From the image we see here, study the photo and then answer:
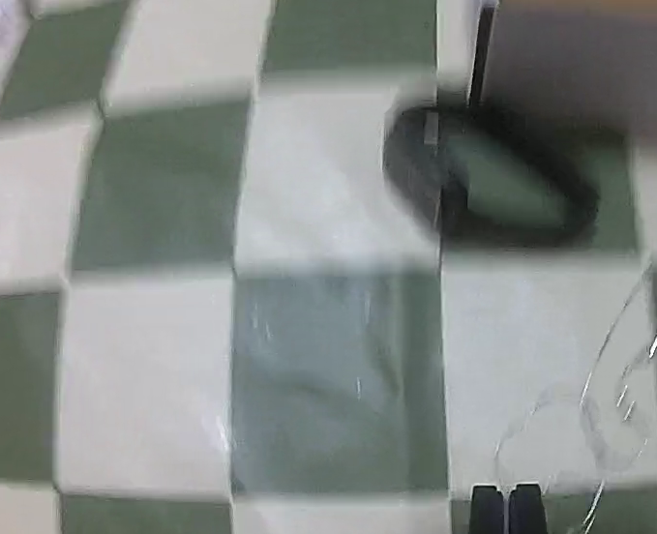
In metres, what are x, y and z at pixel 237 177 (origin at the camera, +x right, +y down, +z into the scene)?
(-0.037, -0.036, 0.236)

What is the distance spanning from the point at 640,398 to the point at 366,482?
10.1 centimetres

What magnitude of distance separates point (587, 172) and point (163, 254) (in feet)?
0.553

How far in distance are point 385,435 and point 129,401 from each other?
99mm

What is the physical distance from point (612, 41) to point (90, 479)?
0.234 metres

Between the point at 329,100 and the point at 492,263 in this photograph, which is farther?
the point at 329,100

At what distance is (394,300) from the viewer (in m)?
0.209

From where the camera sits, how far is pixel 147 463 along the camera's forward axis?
20.6cm

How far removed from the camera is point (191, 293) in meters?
0.223

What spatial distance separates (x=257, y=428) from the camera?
0.667 ft

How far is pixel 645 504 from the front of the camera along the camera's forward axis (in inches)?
6.75

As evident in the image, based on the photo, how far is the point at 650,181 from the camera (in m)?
0.208

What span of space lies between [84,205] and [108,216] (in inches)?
0.61

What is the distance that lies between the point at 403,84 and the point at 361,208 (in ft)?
0.193

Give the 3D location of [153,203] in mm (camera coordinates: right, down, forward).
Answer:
(-74, -27, 239)

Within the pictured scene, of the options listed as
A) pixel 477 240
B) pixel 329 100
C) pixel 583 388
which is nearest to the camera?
pixel 583 388

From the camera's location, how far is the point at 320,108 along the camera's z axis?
24.0 cm

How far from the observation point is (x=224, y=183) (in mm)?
236

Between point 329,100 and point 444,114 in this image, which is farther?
point 329,100

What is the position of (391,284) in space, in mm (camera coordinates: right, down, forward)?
(22, 6, 211)

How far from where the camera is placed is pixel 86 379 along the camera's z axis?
8.66 inches

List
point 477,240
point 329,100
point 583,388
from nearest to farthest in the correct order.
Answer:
point 583,388 → point 477,240 → point 329,100

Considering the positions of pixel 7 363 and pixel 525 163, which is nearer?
pixel 525 163
